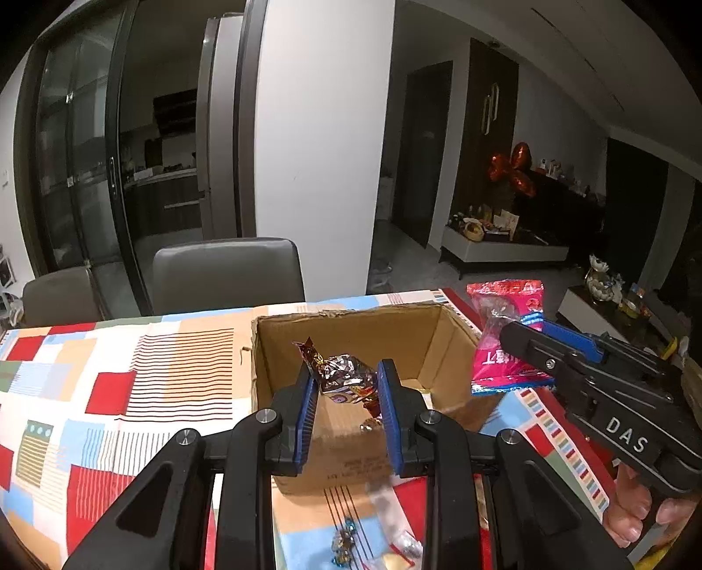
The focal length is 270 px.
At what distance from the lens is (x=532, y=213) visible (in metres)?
2.361

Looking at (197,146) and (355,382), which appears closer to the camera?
(355,382)

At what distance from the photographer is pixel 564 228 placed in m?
2.553

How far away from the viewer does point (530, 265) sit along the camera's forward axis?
8.619ft

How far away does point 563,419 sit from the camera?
31.9 cm

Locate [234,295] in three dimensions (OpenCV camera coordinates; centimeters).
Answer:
(-25.3, -0.6, 56.9)

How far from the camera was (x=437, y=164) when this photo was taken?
238.4 cm

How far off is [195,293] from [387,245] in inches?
95.16

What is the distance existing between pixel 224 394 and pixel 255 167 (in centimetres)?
100.5

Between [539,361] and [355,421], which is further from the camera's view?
[355,421]

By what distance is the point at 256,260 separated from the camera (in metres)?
0.572

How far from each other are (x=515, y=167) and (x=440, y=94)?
1.045 m

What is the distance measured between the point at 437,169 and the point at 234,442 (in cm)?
284.3

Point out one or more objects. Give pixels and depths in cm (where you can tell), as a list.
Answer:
- box floor (371, 423)
- patchwork cloth (132, 386): 32.3 cm
- shiny foil-wrapped candy (345, 375): 11.7 cm
- open cardboard box (351, 325): 30.5 cm

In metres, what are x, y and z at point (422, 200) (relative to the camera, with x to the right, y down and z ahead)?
(0.820, -1.079, 2.764)

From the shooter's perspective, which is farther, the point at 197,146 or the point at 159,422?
the point at 197,146

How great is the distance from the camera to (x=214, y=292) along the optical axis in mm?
556

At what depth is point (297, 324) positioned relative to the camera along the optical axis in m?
0.286
